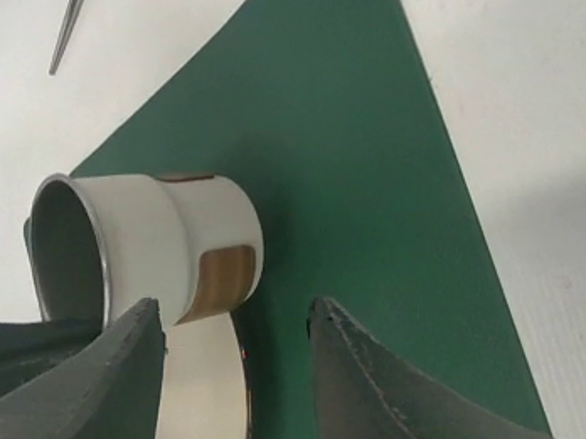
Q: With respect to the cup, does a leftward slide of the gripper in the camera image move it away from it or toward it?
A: toward it
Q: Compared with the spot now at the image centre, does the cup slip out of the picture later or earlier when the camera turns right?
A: earlier
